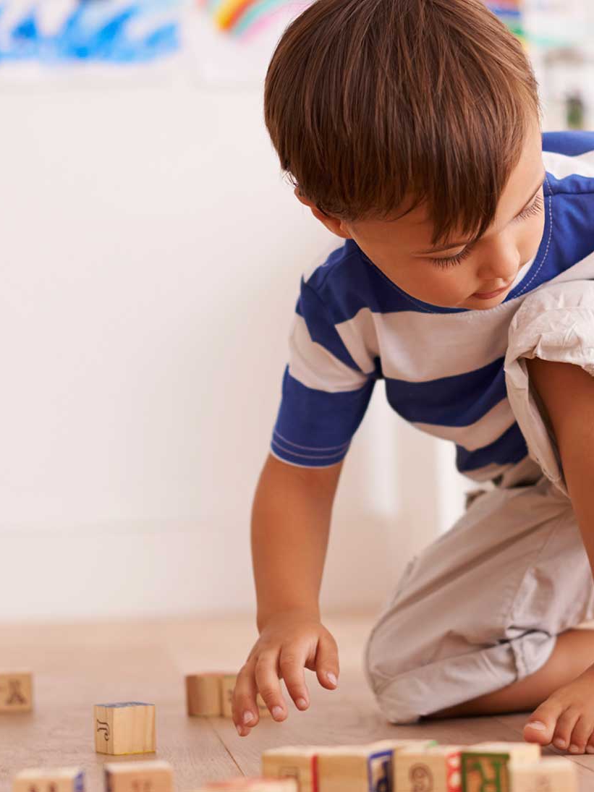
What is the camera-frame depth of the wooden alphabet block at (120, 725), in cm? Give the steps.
Edge pixels: (93, 729), (155, 729)
Physical size parallel to the image plane: about 3.8 cm
Size in the image = 155 - 93 = 62 px
Focal length: about 1370 px
Distance = focal length * physical size / size in the image = 1370 * 3.8 / 62 = 84.0 cm
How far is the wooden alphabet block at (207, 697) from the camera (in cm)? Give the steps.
Edge pixels: (184, 681), (235, 681)
Physical size parallel to the image plane: about 3.8 cm
Size in the image = 235 - 184 = 51 px
Distance = focal length * physical size / size in the image = 1370 * 3.8 / 51 = 102.1 cm
